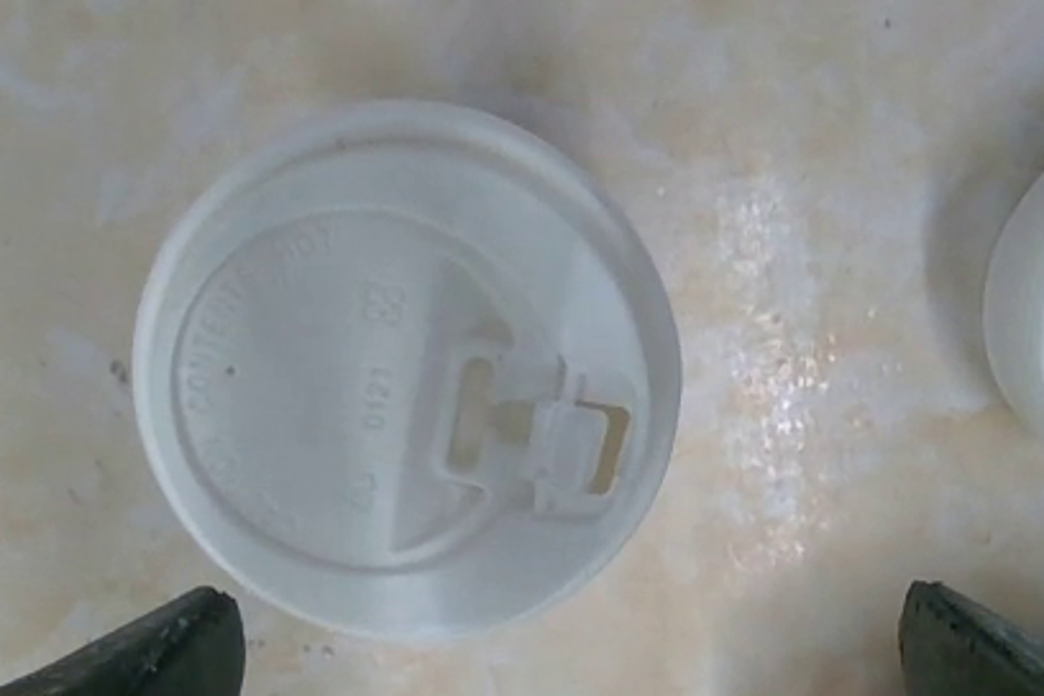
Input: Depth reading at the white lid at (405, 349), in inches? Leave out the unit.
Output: 6.7
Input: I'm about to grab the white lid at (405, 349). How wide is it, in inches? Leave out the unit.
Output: 3.3
